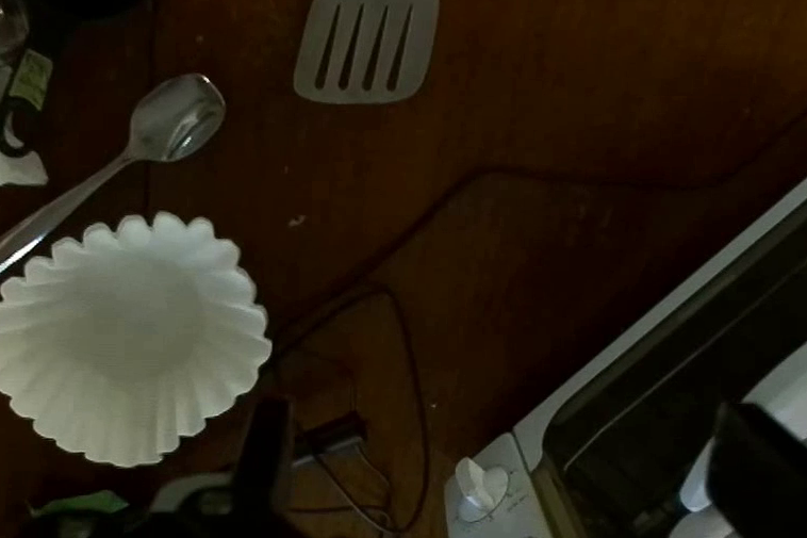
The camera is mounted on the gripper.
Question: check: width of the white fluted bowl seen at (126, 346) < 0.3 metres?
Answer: yes

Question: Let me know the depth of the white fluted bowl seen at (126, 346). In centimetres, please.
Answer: Somewhere near 49.5 centimetres.

